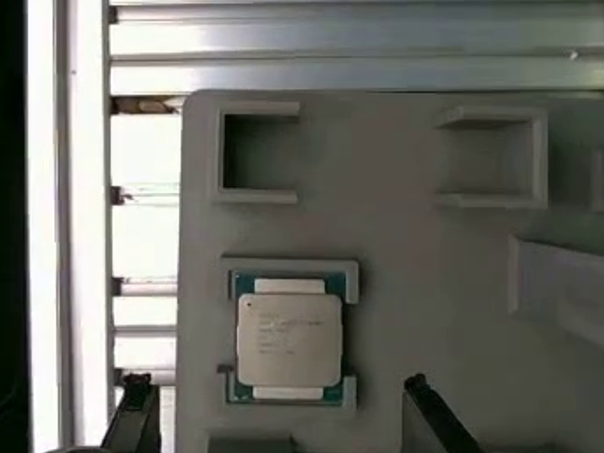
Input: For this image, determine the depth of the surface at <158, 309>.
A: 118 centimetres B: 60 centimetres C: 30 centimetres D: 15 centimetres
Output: C
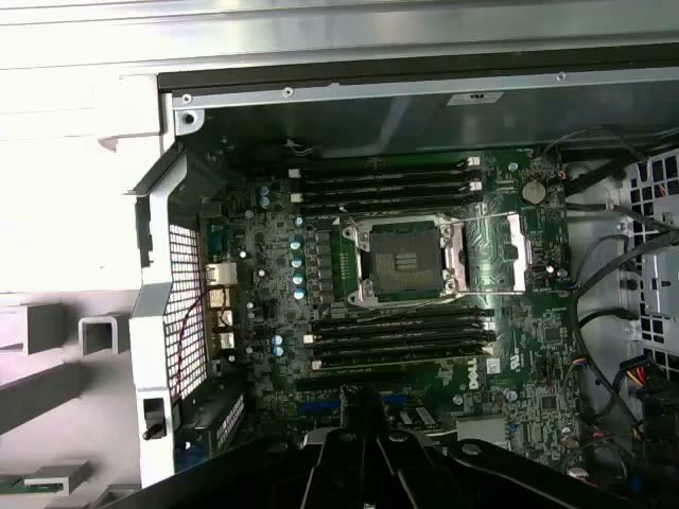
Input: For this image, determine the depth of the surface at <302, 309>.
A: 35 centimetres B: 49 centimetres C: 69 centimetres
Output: A
